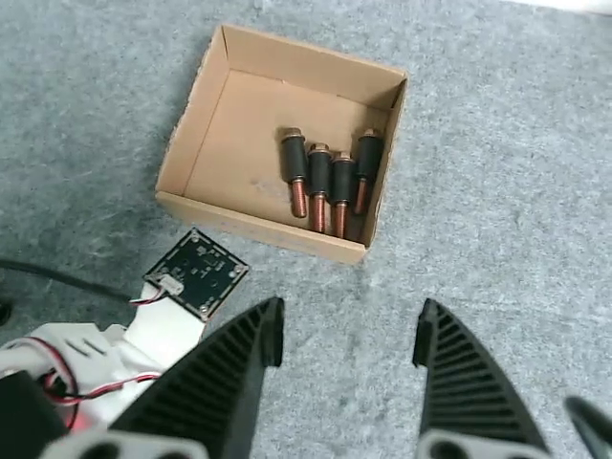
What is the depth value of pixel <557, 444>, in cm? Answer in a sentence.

Looking through the camera, pixel <557, 444> is about 31.7 cm away.

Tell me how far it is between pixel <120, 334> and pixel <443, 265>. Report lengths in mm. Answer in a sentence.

The estimated distance from pixel <443, 265> to pixel <120, 334> is 240 mm.

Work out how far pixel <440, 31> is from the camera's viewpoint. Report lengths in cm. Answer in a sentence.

From the lens, pixel <440, 31> is about 41.7 cm away.

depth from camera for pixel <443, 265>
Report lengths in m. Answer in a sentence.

Pixel <443, 265> has a depth from the camera of 0.350 m.

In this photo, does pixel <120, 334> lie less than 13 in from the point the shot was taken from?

Yep

